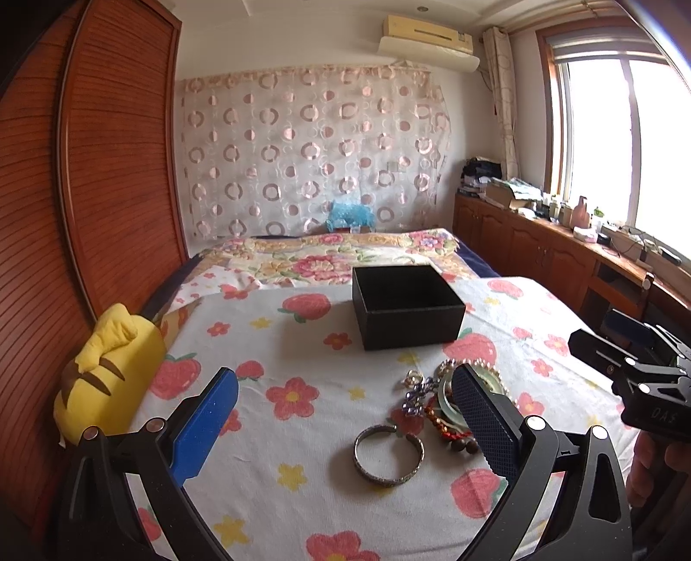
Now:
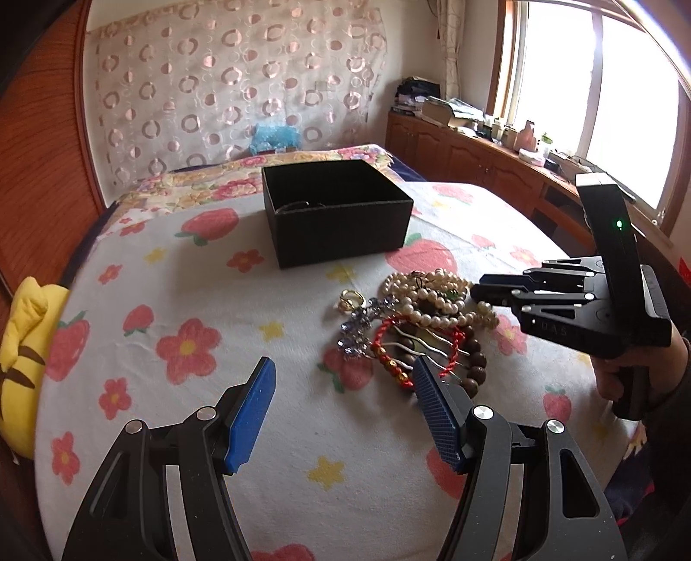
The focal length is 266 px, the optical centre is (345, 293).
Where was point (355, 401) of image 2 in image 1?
[409, 443]
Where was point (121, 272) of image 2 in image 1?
[230, 330]
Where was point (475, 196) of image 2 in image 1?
[524, 289]
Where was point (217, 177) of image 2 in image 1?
[297, 250]
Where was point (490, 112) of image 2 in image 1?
[548, 190]
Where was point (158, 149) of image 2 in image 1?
[240, 212]
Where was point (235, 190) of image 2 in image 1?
[314, 266]
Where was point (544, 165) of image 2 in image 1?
[597, 241]
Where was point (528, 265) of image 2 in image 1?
[558, 352]
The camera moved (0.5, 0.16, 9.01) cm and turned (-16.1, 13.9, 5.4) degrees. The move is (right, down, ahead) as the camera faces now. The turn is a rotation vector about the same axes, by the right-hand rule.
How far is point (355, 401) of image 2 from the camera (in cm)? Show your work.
Same point in image 1: (409, 443)
Lens distortion: too large to triangulate
Estimated depth ≈ 15.5 cm
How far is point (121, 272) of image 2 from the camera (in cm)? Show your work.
Same point in image 1: (230, 330)
Lens distortion: too large to triangulate
Estimated depth ≈ 21.9 cm
